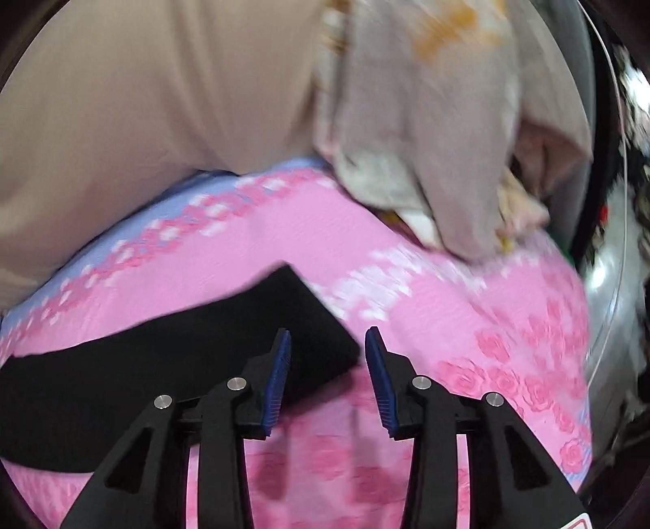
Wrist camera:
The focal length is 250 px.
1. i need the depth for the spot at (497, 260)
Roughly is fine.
26 centimeters
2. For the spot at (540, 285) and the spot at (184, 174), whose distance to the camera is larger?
the spot at (184, 174)
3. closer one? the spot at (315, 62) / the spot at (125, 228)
the spot at (315, 62)
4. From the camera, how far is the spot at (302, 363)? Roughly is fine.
16 centimeters
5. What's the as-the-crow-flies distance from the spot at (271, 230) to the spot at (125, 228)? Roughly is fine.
33 centimeters
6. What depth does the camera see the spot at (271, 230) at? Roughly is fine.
29 centimeters
